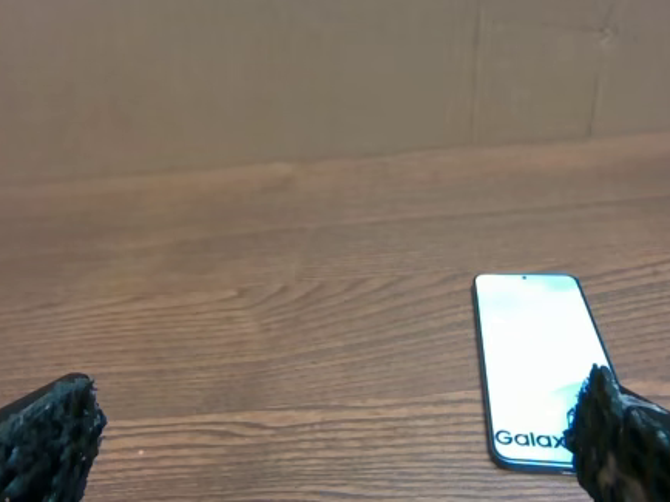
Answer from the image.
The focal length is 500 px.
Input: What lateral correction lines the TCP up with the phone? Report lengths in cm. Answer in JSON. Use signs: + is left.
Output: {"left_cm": -12.1}
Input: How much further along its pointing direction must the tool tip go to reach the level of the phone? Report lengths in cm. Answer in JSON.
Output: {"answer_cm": 17.3}
